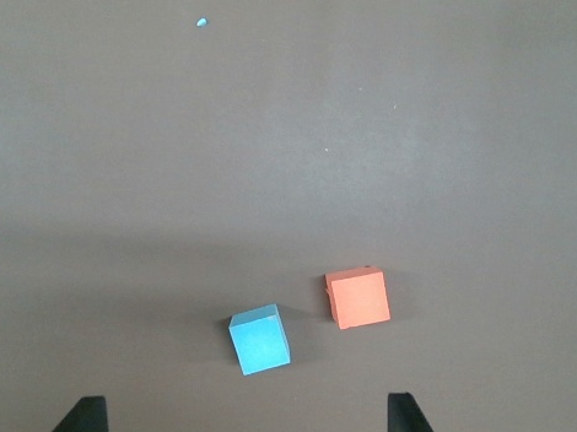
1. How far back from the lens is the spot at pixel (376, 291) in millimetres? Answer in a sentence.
The spot at pixel (376, 291) has a depth from the camera of 558 millimetres.
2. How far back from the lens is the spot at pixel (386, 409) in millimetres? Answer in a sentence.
The spot at pixel (386, 409) has a depth from the camera of 626 millimetres.
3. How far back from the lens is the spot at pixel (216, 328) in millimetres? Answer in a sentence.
The spot at pixel (216, 328) has a depth from the camera of 612 millimetres.
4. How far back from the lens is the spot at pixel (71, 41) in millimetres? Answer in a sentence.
The spot at pixel (71, 41) has a depth from the camera of 588 millimetres.
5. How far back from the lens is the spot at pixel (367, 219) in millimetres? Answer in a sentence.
The spot at pixel (367, 219) has a depth from the camera of 612 millimetres.
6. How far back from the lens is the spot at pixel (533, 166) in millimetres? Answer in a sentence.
The spot at pixel (533, 166) has a depth from the camera of 616 millimetres.
